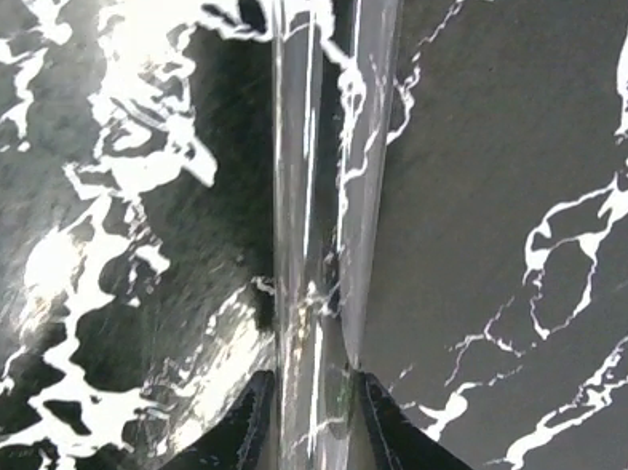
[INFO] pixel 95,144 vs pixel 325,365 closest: Pixel 95,144.
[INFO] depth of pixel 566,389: 6.8 inches.
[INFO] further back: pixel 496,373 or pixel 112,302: Pixel 496,373.
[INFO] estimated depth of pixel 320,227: 5.1 inches.
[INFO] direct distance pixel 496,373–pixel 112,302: 4.0 inches.
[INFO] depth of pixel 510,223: 5.4 inches.
